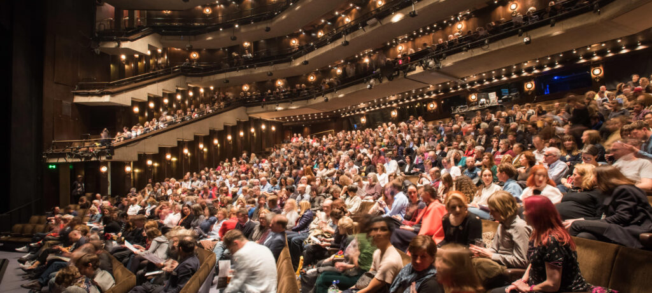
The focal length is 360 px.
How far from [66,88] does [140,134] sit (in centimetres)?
394

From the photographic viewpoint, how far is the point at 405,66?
1552 cm

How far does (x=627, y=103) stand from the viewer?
7000mm

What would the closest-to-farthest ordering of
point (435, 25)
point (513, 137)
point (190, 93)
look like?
point (513, 137) < point (435, 25) < point (190, 93)

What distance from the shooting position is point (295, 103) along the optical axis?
22.4 meters

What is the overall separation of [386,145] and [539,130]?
5.48 metres

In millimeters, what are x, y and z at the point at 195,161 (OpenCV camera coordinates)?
(-7650, 856, 21219)

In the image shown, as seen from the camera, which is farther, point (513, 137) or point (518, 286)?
point (513, 137)

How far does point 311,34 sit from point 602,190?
22.9 metres

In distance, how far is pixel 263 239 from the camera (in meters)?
5.25

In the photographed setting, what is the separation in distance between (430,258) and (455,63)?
1349cm

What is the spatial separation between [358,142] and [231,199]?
6.74m

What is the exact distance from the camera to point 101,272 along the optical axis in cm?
446

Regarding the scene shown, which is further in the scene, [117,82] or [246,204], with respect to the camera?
[117,82]

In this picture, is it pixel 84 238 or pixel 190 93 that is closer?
pixel 84 238

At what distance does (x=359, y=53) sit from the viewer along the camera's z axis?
2111 cm

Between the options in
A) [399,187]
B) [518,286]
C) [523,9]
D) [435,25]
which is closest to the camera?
[518,286]

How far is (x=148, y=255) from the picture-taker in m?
5.07

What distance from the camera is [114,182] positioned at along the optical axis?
674 inches

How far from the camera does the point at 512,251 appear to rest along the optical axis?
286cm

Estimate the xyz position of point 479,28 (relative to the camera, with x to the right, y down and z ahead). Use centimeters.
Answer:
(574, -442, 1354)

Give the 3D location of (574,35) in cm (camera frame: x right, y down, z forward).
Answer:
(796, -357, 1162)

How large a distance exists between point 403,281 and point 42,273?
22.6ft
